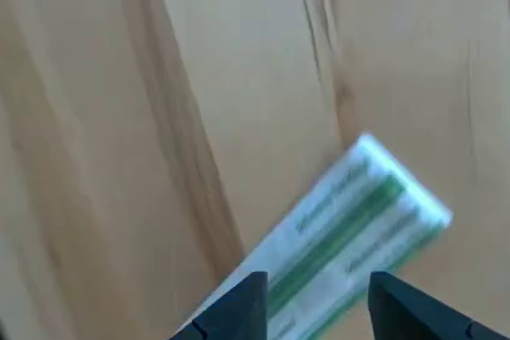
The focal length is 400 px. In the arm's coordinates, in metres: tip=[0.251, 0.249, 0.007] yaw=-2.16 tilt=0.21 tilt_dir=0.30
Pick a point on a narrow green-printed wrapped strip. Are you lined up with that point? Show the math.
Narrow green-printed wrapped strip: pixel (346, 243)
Going straight down, the gripper lands at: (329, 269)
Offset right in the image ≈ 0.005 m
Offset up in the image ≈ 0.008 m
Image right, in the arm's axes = (cos(yaw), sin(yaw)) = (cos(-2.16), sin(-2.16)) = (-0.556, -0.831)
Image up, in the arm's axes = (-sin(yaw), cos(yaw)) = (0.831, -0.556)
Move = offset right × image right + offset up × image up = 0.005 × (-0.556, -0.831) + 0.008 × (0.831, -0.556) = (0.004, -0.009) m
New position = tip + move = (0.251, 0.249) + (0.004, -0.009) = (0.255, 0.240) m
Length of the move = √(0.004² + (-0.009)²) = 0.010 m
Lined up (within 0.02 m)? 0.010 < 0.02, so yes
